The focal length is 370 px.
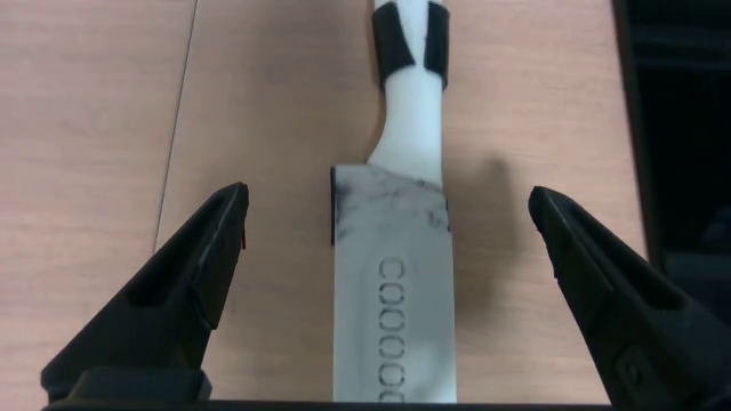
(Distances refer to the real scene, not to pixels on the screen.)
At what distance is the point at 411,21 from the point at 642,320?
0.142 meters

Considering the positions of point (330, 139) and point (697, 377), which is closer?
point (697, 377)

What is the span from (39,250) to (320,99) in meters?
0.140

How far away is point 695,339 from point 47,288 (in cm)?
21.1

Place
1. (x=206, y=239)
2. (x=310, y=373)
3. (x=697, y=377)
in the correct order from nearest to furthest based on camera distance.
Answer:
(x=697, y=377)
(x=206, y=239)
(x=310, y=373)

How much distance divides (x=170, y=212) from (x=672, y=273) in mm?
226

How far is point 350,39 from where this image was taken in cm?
19.4

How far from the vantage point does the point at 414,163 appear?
0.156m

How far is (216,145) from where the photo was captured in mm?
175

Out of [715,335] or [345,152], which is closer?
[715,335]

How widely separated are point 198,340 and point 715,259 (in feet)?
0.711

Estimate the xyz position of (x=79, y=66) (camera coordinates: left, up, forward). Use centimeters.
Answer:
(14.0, 6.9, 18.2)

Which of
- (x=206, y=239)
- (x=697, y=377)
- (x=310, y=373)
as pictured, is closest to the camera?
(x=697, y=377)

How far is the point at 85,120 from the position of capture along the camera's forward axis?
175mm

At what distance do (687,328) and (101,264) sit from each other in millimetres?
194

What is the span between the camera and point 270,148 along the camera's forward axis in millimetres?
176

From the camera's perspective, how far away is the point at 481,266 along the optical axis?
0.164 meters

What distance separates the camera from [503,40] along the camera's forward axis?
7.66 inches

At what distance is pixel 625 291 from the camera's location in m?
0.080

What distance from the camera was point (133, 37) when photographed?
0.189 metres

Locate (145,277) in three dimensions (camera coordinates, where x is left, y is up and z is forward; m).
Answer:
(0.048, -0.016, 0.081)

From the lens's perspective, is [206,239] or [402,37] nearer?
[206,239]

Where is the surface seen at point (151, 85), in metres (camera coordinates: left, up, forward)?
(0.104, 0.060, 0.182)
